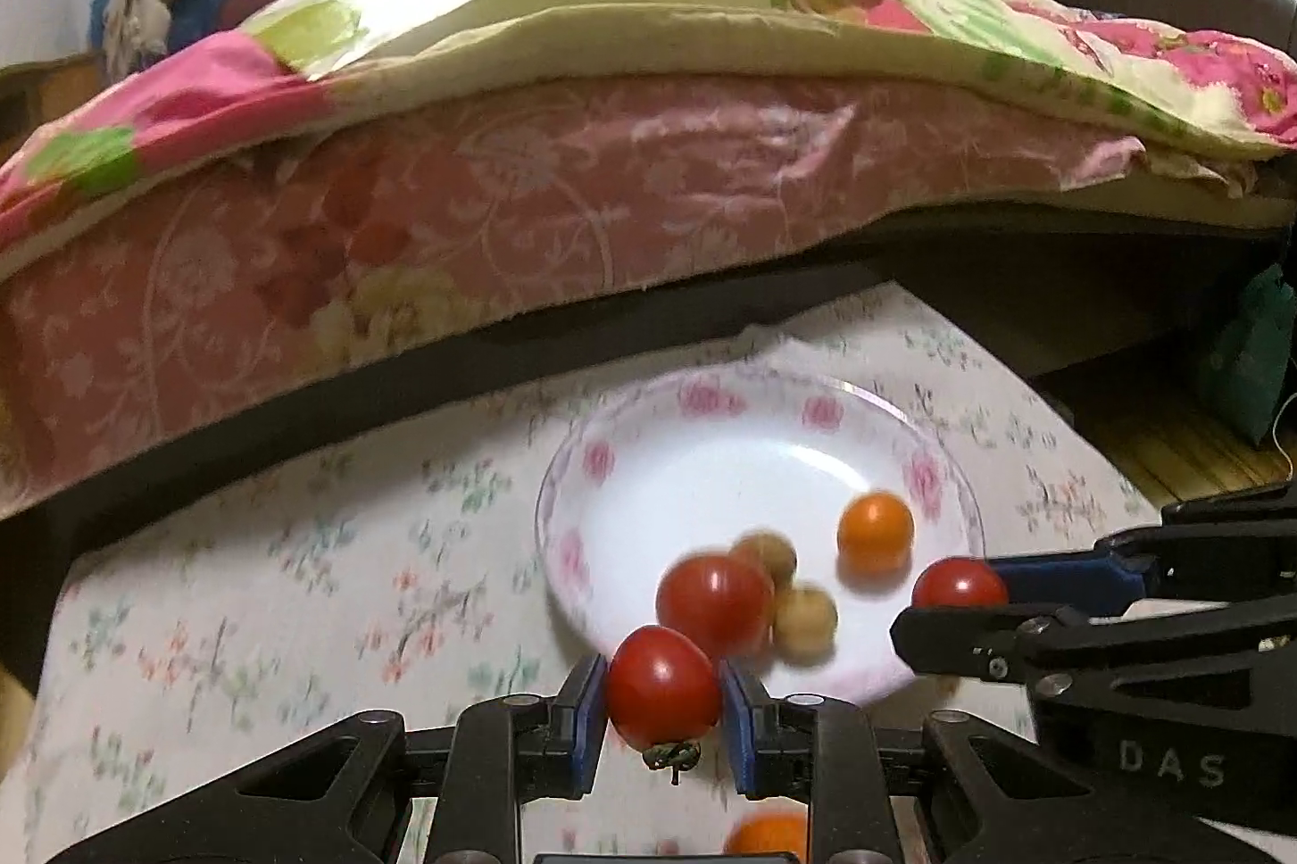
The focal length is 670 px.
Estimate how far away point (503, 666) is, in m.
0.25
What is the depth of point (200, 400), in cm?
26.8
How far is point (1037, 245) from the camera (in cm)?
47.8
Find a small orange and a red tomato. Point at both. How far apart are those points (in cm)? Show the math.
Small orange: at (875, 527), depth ~ 25.8 cm
Red tomato: at (661, 687), depth ~ 13.8 cm
Gap in the image plane ~ 9.0 cm
Depth gap = 25.8 - 13.8 = 12.0 cm
Total distance = sqrt(gap in the image plane**2 + depth gap**2) = sqrt(9.0**2 + 12.0**2) = 15.0 cm
